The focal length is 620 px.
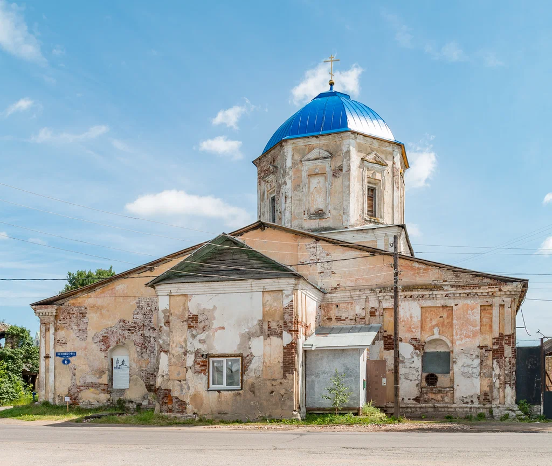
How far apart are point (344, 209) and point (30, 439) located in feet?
45.0

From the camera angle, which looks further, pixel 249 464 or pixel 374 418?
pixel 374 418

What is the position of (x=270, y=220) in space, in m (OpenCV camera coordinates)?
(-0.23, -0.50, 25.03)

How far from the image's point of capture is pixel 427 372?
19.7 metres

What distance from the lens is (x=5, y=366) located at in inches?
1217

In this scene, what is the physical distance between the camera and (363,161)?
23.5m

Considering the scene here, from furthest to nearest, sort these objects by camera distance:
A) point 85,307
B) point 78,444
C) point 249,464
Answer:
point 85,307
point 78,444
point 249,464

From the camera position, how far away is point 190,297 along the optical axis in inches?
732

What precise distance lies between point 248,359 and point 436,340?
20.8 ft

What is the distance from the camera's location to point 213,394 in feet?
58.6

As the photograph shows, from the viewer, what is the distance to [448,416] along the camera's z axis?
62.2 ft

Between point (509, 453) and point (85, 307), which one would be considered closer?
point (509, 453)

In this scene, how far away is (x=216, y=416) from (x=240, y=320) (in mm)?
2815

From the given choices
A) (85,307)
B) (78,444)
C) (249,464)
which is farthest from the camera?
(85,307)

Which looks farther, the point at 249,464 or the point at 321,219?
the point at 321,219

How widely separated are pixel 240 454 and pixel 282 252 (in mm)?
12340

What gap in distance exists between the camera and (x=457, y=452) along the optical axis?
980 centimetres

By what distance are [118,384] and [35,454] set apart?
12.1 metres

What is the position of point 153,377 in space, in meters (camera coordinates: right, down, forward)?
(-4.28, 5.05, 21.56)

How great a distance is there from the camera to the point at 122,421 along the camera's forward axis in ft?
58.8

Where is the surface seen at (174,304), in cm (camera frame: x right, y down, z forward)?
(-308, 216, 1873)

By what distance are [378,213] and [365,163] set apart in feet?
6.45

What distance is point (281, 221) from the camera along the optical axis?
23.8 meters
